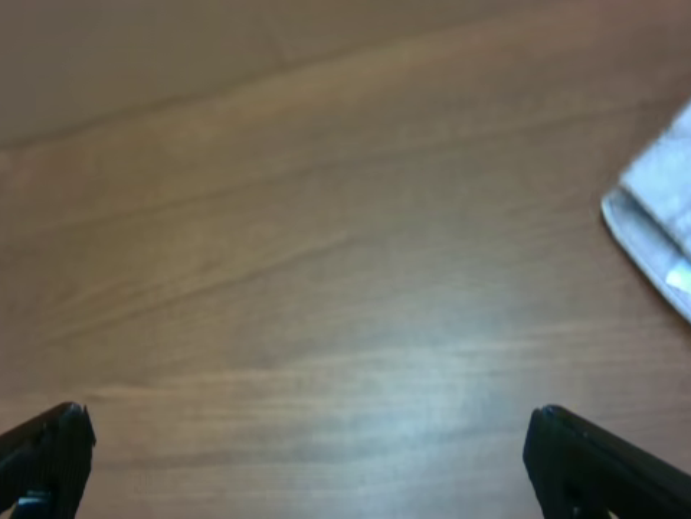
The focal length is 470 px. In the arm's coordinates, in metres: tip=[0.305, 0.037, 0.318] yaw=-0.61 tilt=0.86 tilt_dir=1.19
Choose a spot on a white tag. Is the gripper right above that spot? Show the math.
White tag: at (684, 278)
Going straight down, the gripper lands at: (409, 450)
Offset right in the image ≈ 0.215 m
Offset up in the image ≈ 0.118 m
Image right, in the arm's axes = (cos(yaw), sin(yaw)) = (cos(-0.61), sin(-0.61)) = (0.820, -0.573)
Image up, in the arm's axes = (-sin(yaw), cos(yaw)) = (0.573, 0.820)
Move = offset right * image right + offset up * image up = 0.215 * (0.820, -0.573) + 0.118 * (0.573, 0.820) = (0.244, -0.026) m
New position = tip + move = (0.305, 0.037) + (0.244, -0.026) = (0.549, 0.011) m
Length of the move = sqrt(0.244^2 + (-0.026)^2) = 0.245 m
Lined up (within 0.02 m)? 0.245 >= 0.02, so no
